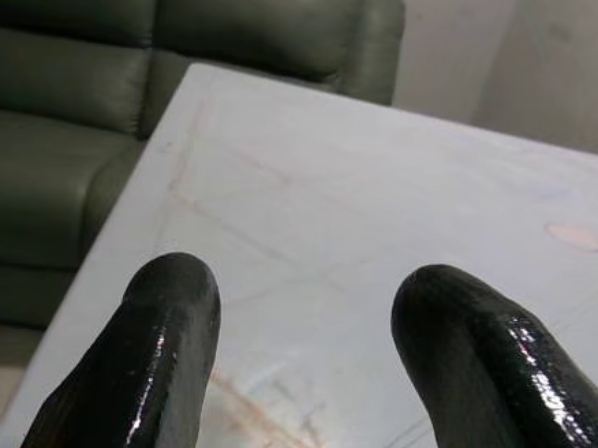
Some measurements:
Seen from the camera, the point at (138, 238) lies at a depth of 32.4 centimeters.
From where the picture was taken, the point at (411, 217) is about 45.1 centimeters away.
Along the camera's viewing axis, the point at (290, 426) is 22.4 centimeters out.
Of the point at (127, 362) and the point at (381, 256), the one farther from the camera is the point at (381, 256).
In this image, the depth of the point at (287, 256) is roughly 34.8 centimeters.
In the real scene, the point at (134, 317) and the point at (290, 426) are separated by 16.8 centimeters, point to point.
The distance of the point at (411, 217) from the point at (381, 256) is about 8.5 centimeters.
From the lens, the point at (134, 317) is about 7.3 centimeters away.
